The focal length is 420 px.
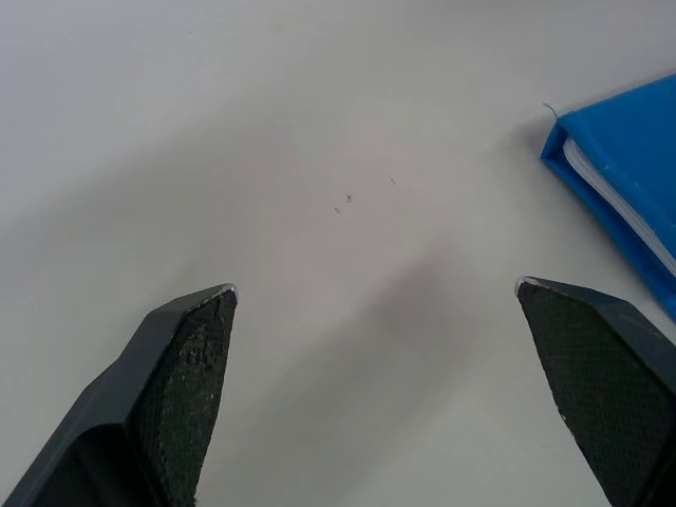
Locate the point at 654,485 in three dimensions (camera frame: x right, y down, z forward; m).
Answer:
(0.046, 0.034, 0.061)

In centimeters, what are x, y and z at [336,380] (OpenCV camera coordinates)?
(-0.1, 3.9, 12.7)

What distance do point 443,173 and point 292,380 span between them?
96 millimetres

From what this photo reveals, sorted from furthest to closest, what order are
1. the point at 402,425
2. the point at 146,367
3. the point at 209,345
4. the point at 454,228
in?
the point at 454,228 > the point at 402,425 > the point at 209,345 > the point at 146,367

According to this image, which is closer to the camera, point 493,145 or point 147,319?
point 147,319

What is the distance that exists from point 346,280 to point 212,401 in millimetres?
69

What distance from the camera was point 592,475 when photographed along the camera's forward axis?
3.91 inches

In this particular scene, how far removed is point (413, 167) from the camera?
0.536 feet

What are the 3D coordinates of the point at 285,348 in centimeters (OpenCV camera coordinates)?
(-1.7, 3.0, 13.2)

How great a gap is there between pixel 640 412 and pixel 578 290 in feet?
0.087

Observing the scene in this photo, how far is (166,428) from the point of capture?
0.207 ft

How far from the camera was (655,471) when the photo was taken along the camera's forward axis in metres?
0.060

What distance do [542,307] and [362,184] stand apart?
0.282ft

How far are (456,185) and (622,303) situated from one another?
9.4 cm

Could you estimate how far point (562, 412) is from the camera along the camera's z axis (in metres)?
0.084

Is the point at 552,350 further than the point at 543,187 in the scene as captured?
No

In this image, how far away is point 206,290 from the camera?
3.75 inches

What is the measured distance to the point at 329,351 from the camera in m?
0.132

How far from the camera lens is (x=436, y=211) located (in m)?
0.156

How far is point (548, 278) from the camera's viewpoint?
5.72 inches

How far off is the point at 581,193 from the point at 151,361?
160 millimetres

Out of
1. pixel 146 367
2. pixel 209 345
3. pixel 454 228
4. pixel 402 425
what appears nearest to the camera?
pixel 146 367
